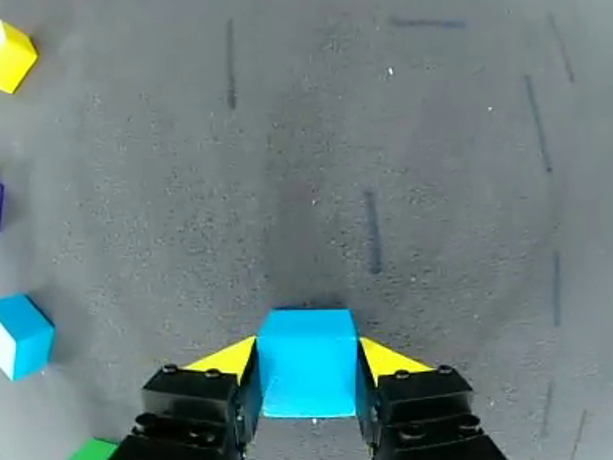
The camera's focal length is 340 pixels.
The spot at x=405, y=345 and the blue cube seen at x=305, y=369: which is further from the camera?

spot at x=405, y=345

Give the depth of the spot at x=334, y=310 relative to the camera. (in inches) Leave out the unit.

4.6

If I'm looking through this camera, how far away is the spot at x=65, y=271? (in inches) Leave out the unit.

5.2

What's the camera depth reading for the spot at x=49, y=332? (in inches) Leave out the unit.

5.1

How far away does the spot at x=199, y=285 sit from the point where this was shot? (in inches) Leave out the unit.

5.0

